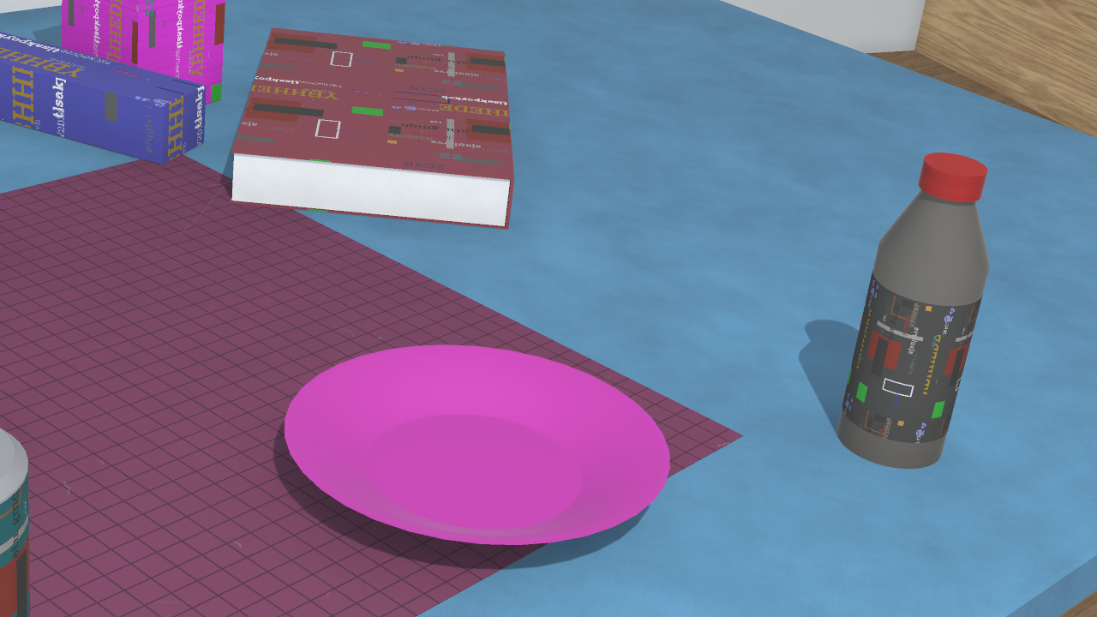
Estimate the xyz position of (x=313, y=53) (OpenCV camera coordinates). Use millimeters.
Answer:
(-165, -179, 1217)

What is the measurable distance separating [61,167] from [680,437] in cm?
44.6

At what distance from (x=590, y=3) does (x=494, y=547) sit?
2.866 ft

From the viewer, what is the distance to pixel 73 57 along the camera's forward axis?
1129mm

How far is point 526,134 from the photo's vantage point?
1.221 metres

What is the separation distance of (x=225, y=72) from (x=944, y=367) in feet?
2.076

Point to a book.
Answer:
(377, 130)

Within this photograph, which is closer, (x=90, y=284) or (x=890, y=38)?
(x=90, y=284)

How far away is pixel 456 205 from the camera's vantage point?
1.060 metres

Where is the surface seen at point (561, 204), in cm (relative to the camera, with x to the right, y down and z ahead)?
(0.9, -6.7, 111.4)

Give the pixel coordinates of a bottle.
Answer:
(918,320)

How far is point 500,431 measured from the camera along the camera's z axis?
836mm

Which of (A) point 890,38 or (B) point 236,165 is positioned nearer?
(B) point 236,165

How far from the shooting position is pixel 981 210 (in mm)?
1197

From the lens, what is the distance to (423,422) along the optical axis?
32.85 inches

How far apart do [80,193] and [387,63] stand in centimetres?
26.7

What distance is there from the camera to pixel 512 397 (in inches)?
33.69

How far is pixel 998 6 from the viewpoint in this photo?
397.7 centimetres

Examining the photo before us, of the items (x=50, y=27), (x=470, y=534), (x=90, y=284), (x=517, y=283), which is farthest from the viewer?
(x=50, y=27)
